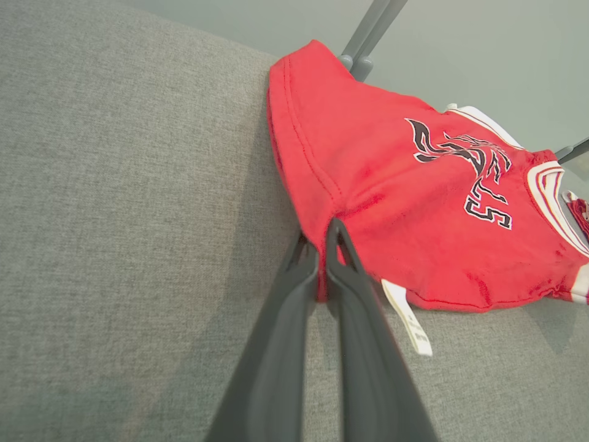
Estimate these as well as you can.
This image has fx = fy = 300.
how far away is the spot at pixel (500, 230) from the camera in this shot
Give it in millimetres.
255 millimeters.
So how far away from us is the spot at pixel (499, 92) in this picture, in millimetres?
703 millimeters.
is the spot at pixel (19, 38) nearer to camera compared to the spot at pixel (5, 197)
No.
What's the depth to the spot at pixel (46, 100), in millimetres?
155 millimeters.
